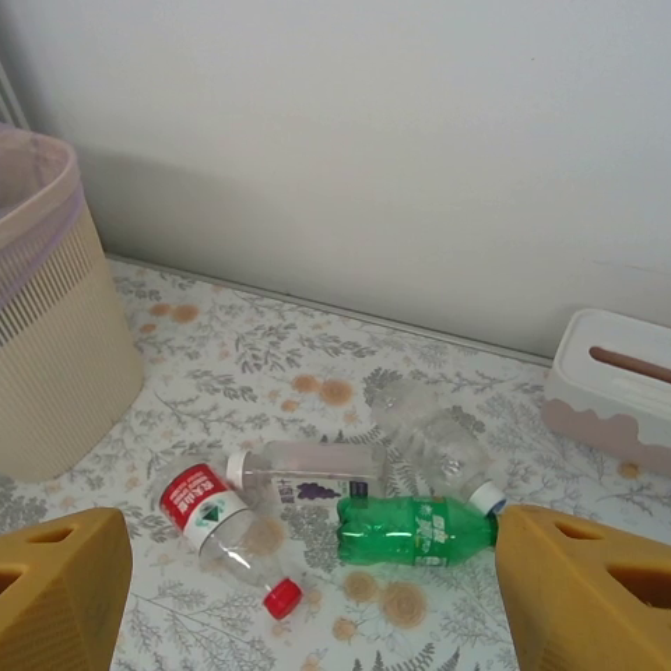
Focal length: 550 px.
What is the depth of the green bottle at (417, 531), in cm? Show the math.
Real size ≈ 5.5 cm
Edges: (417, 498), (417, 564)
Size in the image = 564 − 498 = 66 px
Distance = focal length × real size / size in the image = 550 × 5.5 / 66 = 45.8 cm
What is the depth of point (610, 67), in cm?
48.1
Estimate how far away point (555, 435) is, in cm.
59.9
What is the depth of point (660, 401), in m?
0.516
